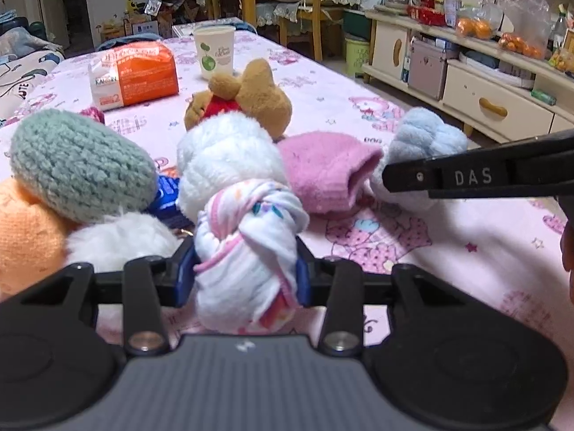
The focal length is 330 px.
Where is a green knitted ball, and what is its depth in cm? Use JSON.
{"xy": [85, 170], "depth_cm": 14.3}
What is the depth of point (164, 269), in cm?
10.3
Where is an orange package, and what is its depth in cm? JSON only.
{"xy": [131, 74], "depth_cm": 38.2}
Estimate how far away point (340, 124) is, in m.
0.321
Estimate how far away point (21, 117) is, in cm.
41.8
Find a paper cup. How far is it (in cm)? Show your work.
Position in the image: (215, 40)
Opposite edges: (197, 54), (233, 47)
Size in the image = sqrt((233 - 197)^2 + (54 - 47)^2) = 37 px
Physical size: about 5.2 cm
Depth = focal length * physical size / size in the image = 330 * 5.2 / 37 = 46.4 cm
